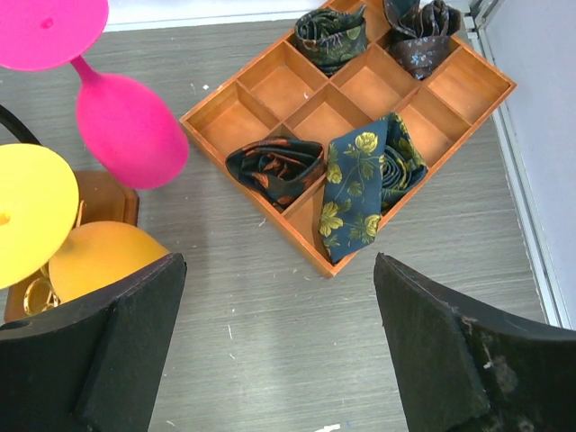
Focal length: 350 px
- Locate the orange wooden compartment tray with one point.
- 286,89
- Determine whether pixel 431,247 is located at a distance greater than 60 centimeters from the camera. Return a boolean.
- false
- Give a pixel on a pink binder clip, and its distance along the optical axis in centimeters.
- I can't see the pink binder clip here.
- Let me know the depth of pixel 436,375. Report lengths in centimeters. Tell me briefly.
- 8.9 centimeters.
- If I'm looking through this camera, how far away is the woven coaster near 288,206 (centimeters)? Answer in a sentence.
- I don't see a woven coaster.
